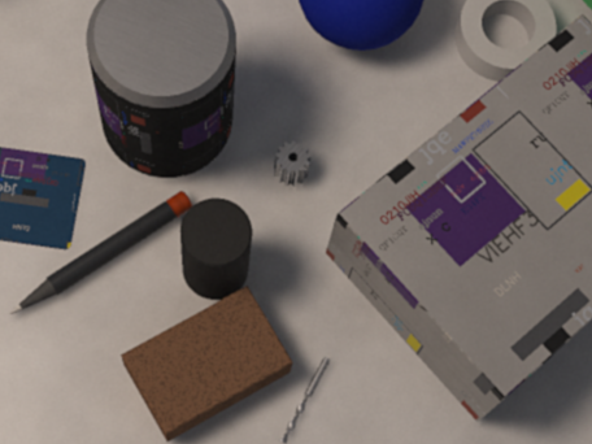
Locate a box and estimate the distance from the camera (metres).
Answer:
[207, 362], 0.703 metres

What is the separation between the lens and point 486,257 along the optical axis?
2.250 feet

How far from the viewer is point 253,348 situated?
707mm

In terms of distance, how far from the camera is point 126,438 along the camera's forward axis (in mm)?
716

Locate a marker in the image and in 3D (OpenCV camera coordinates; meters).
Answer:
(108, 249), at (-0.102, 0.015, 0.736)

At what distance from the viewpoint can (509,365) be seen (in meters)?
0.669

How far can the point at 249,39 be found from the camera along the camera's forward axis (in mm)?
793

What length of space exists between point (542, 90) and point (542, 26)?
83 mm

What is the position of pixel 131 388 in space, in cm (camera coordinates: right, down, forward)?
(-8.8, 9.0, 72.5)

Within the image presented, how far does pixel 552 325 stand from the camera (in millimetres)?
677

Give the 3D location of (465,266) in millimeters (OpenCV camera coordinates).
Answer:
(86, 23, 683)

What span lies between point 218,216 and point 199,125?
49mm

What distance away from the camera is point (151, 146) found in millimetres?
713

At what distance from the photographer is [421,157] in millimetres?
700
